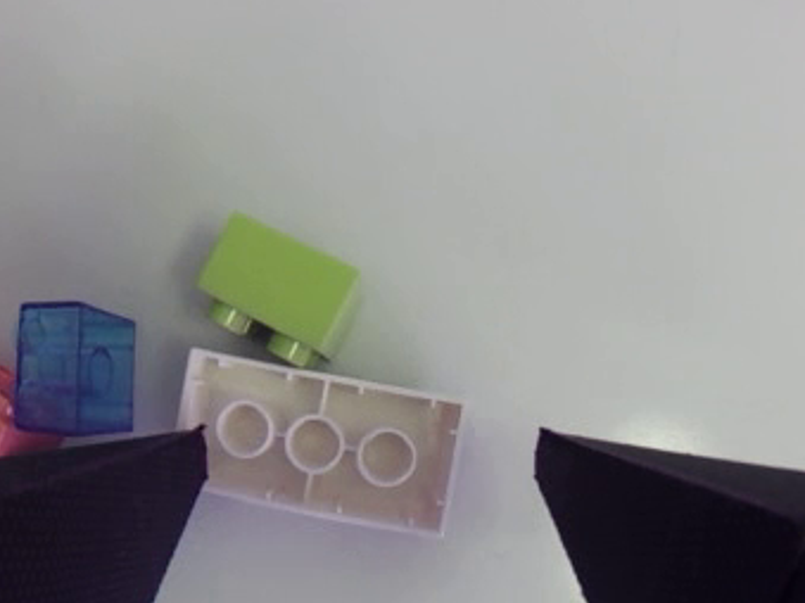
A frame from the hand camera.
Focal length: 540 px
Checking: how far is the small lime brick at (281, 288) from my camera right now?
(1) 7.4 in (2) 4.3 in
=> (2) 4.3 in
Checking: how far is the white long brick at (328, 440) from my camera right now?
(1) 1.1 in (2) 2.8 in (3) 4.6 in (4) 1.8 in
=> (3) 4.6 in
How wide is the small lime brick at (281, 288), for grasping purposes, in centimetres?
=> 2.1 cm
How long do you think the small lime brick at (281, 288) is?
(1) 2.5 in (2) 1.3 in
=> (2) 1.3 in
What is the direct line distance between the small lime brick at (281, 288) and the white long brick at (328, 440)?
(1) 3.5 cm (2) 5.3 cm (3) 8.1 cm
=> (1) 3.5 cm
